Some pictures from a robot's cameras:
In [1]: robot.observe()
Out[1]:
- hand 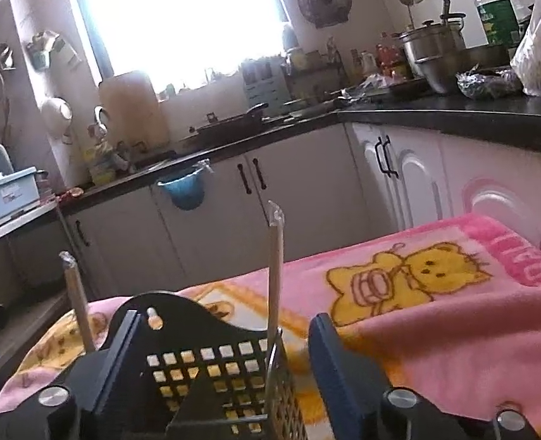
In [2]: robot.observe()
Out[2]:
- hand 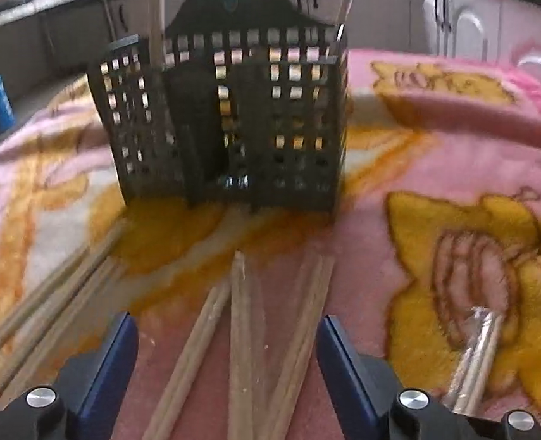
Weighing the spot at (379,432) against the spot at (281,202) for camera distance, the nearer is the spot at (379,432).
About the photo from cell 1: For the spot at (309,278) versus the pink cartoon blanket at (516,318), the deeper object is the spot at (309,278).
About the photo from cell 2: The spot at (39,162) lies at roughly 0.39 m from the camera.
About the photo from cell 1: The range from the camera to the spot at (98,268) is 1.62 m.
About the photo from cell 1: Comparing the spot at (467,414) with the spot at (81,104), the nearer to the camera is the spot at (467,414).
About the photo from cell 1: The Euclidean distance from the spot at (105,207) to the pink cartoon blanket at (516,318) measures 1.57 m.
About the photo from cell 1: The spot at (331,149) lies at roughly 1.52 m from the camera.
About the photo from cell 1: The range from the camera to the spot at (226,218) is 1.58 m.
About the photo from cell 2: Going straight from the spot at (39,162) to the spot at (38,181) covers 0.05 m.
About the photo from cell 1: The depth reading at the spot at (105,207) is 1.56 m.
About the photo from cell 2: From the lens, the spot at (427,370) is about 0.17 m away.
